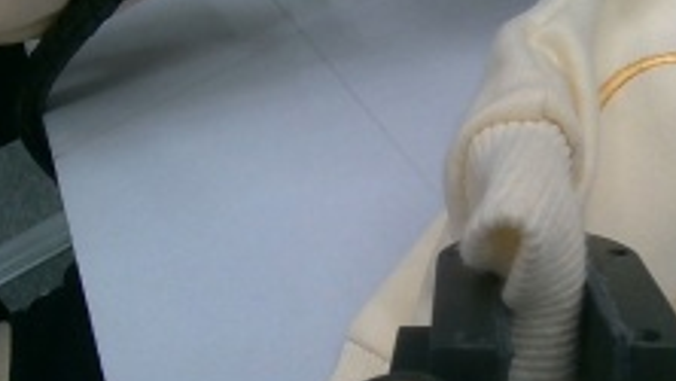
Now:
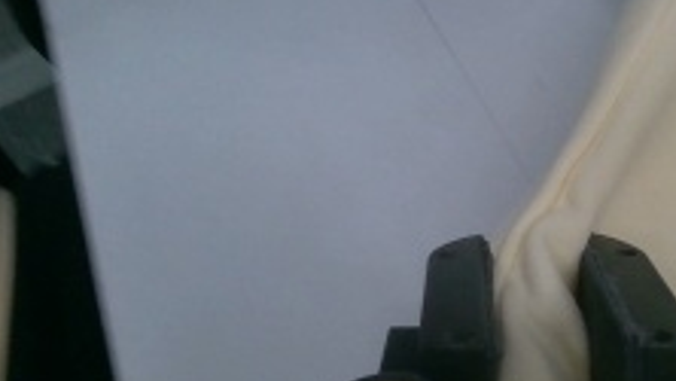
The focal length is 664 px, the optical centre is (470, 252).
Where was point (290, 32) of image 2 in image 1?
[257, 138]
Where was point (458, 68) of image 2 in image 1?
[392, 148]
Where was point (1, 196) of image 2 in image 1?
[0, 326]
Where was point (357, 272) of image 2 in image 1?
[318, 306]
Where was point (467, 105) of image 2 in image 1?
[401, 173]
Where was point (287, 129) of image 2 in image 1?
[257, 208]
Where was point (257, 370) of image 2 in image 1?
out of view
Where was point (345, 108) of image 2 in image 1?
[303, 187]
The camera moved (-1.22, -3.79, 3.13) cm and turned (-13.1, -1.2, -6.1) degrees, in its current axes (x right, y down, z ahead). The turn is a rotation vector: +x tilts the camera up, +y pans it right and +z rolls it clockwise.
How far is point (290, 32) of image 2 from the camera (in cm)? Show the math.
In image 1: (257, 138)
Lens distortion: small
With the camera's turn undone = (257, 138) rotated by (13.1, 1.2, 6.1) degrees = (280, -50)
Shift in y = -50 - 32 = -82 px
Pixels from centre = -50 - 252 = -302 px
Depth = (focal length * move down - pixels from centre * move ahead) / shift = (664 * (-3.79) - (-302) * 3.13) / (-82) = (-2516.56 - (-945.26)) / (-82) = -1571.3 / (-82) = 19.2 cm
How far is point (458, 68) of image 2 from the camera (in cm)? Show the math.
In image 1: (392, 148)
Lens distortion: small
With the camera's turn undone = (392, 148) rotated by (13.1, 1.2, 6.1) degrees = (422, -23)
Shift in y = -23 - 68 = -91 px
Pixels from centre = -23 - 252 = -275 px
Depth = (focal length * move down - pixels from centre * move ahead) / shift = (664 * (-3.79) - (-275) * 3.13) / (-91) = (-2516.56 - (-860.75)) / (-91) = -1655.81 / (-91) = 18.2 cm
